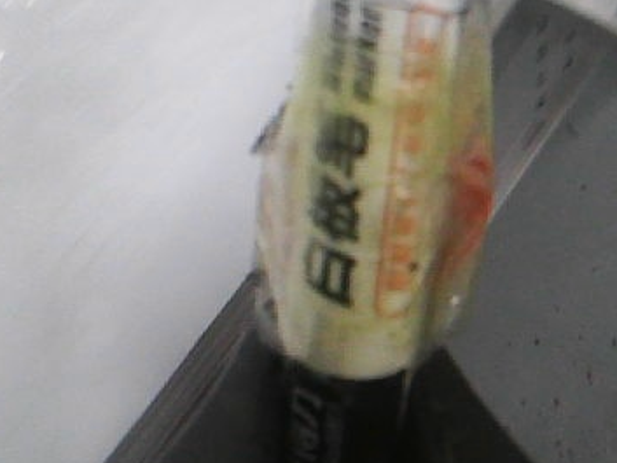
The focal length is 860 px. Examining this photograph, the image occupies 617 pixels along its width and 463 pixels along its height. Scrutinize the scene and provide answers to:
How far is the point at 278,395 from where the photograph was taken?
95mm

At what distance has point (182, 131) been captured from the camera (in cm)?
21.3

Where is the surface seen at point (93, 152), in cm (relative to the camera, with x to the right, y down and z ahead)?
(-5.0, -1.9, 20.4)

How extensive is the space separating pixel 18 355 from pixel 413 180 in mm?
151

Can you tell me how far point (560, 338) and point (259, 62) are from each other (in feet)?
2.819

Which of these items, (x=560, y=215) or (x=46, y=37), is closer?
(x=46, y=37)

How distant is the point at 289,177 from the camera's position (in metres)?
0.092

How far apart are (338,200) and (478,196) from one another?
21mm

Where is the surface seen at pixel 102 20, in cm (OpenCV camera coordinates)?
(-4.7, -4.8, 19.6)

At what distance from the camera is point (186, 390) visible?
0.232 meters

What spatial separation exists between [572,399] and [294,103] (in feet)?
3.177

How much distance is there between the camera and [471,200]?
0.098 metres

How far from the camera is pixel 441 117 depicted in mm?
84

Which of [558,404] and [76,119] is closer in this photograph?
[76,119]

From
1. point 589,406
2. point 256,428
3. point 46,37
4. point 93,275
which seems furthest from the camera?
point 589,406

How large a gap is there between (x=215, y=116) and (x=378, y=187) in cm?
13.6

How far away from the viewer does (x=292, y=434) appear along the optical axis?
95mm

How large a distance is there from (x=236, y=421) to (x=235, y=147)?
0.138 m

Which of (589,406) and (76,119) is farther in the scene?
(589,406)

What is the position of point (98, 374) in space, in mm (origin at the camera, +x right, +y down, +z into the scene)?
(-52, 35, 222)

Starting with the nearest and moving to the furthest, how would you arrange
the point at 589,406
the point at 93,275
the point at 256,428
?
1. the point at 256,428
2. the point at 93,275
3. the point at 589,406

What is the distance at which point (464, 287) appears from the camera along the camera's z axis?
0.354 ft

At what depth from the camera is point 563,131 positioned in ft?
3.491
